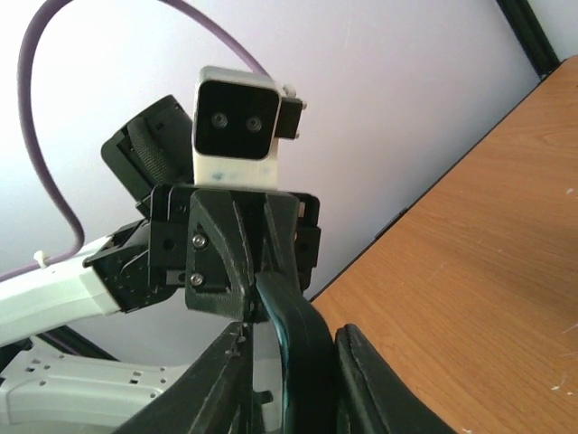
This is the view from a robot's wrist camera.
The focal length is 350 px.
Q: farther from camera: the spot at pixel (x=356, y=317) or the spot at pixel (x=412, y=63)?
A: The spot at pixel (x=412, y=63)
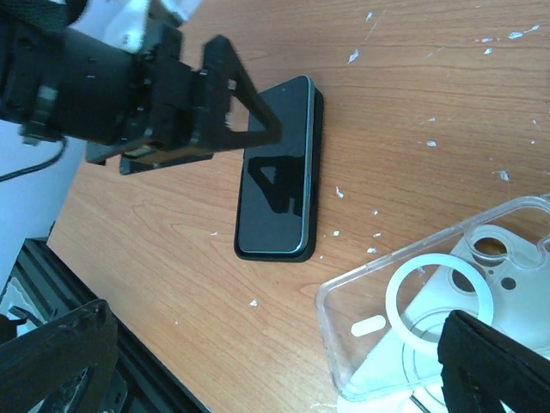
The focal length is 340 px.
Q: farther from camera: the spot at pixel (x=380, y=157) or the spot at pixel (x=124, y=104)?
A: The spot at pixel (x=380, y=157)
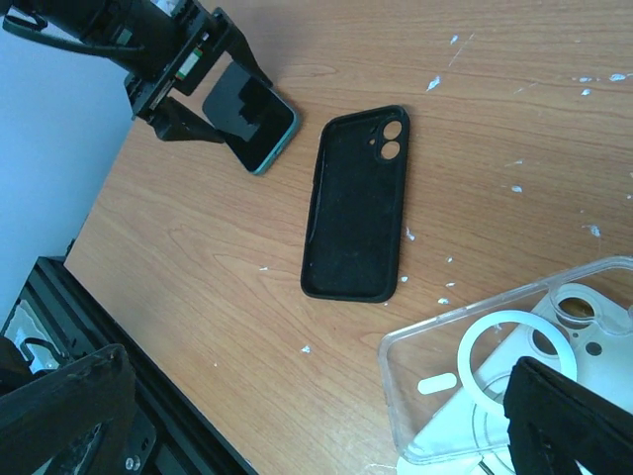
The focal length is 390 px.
Q: farther from camera: the spot at pixel (x=52, y=412) or the spot at pixel (x=461, y=65)?
A: The spot at pixel (x=461, y=65)
